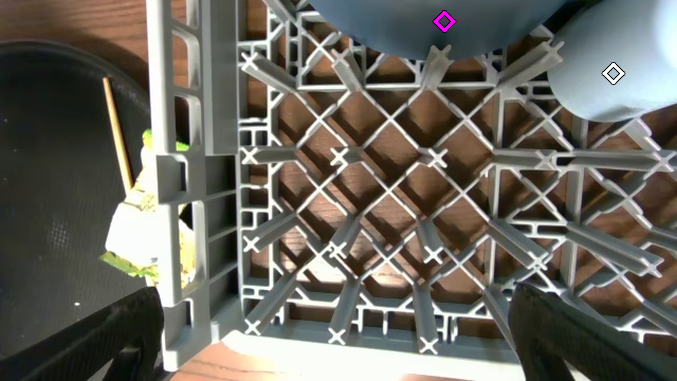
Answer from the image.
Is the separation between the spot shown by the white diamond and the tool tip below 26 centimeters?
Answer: yes
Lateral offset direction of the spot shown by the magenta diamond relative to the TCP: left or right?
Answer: right
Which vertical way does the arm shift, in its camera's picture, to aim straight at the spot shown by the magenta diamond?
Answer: up
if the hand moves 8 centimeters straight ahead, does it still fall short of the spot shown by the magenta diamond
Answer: yes
